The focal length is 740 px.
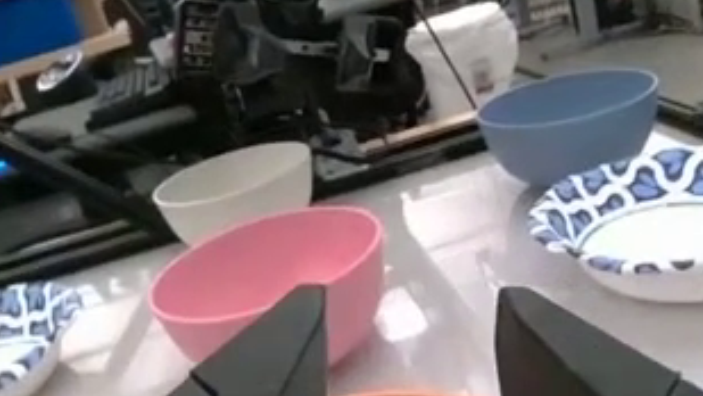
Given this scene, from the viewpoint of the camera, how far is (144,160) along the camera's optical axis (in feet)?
3.924

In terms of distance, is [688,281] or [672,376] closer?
[672,376]

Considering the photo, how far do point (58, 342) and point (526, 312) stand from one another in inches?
19.27

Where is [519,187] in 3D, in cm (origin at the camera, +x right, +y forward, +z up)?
(15.5, 68.1, 1.0)

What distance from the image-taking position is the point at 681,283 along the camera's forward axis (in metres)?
0.407

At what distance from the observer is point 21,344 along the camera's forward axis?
0.597m

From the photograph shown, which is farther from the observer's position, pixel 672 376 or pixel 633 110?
pixel 633 110

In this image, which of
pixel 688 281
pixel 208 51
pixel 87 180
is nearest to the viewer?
pixel 688 281

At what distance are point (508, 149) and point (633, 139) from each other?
0.329 ft

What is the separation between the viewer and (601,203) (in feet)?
1.799

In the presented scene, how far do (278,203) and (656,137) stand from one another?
36.2cm

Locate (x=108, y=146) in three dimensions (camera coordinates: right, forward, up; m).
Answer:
(-0.392, 1.173, 0.082)

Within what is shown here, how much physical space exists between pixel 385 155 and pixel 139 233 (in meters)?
0.290

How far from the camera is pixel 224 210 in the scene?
0.640m

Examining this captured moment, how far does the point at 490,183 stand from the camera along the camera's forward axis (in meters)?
0.710

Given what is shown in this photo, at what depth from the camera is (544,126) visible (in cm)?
59.7

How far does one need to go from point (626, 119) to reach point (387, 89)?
0.197 m

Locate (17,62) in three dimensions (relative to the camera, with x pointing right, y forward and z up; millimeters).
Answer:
(-1195, 2588, 483)

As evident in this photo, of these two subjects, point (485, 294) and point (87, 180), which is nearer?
point (485, 294)

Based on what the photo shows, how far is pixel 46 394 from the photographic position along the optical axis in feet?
1.743

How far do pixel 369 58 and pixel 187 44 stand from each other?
14.1 cm

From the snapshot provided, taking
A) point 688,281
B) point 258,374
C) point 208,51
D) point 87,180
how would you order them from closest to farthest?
point 258,374
point 688,281
point 208,51
point 87,180

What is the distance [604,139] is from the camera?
0.586m
